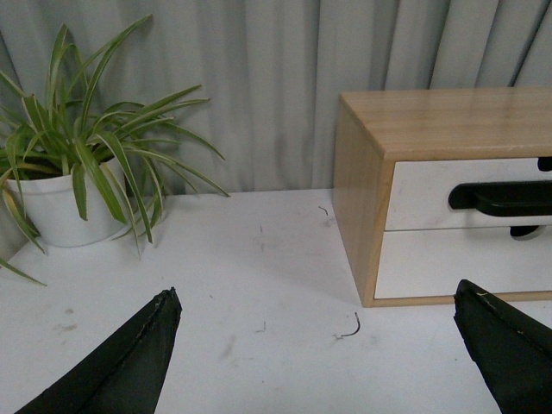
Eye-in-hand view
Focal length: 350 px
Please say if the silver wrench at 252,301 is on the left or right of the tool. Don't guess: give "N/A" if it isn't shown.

N/A

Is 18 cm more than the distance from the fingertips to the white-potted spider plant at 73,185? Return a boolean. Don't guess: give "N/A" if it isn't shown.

False

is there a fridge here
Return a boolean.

False

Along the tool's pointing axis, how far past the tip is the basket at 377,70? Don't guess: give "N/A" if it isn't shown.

N/A

